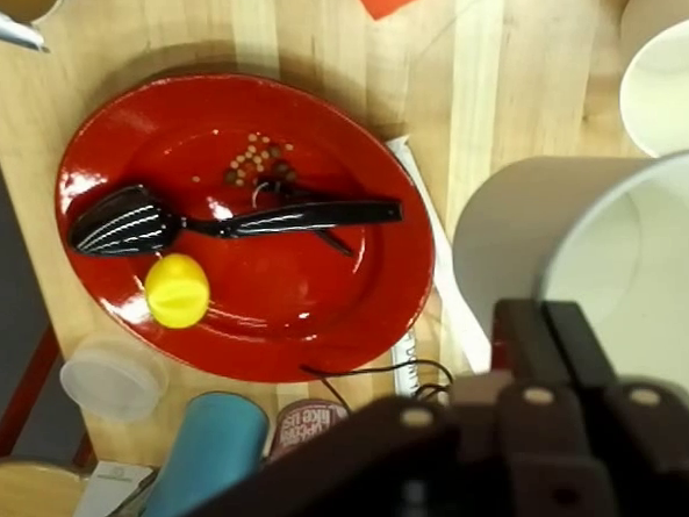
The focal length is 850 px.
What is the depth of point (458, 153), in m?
0.54
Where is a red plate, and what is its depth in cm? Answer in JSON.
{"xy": [315, 308], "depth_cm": 62.7}
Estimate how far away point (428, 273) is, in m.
0.57
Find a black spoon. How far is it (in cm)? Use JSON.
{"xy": [129, 227], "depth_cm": 56.5}
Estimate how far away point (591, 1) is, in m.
0.47
